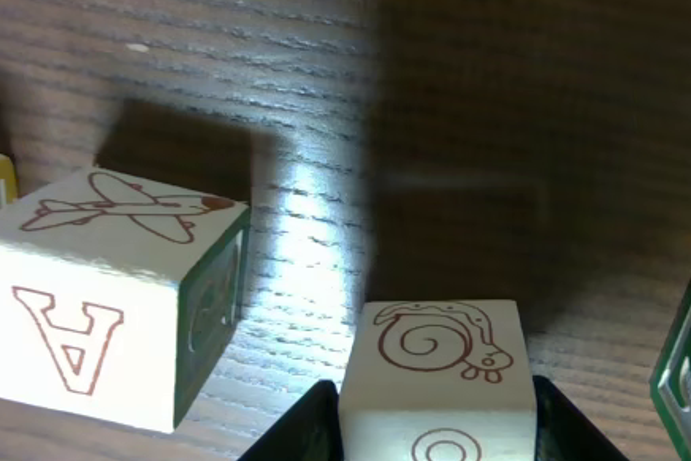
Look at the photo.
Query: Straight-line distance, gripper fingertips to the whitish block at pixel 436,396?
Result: ~2.1 cm
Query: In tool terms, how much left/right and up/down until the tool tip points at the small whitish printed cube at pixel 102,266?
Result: left 4.3 cm, up 3.8 cm
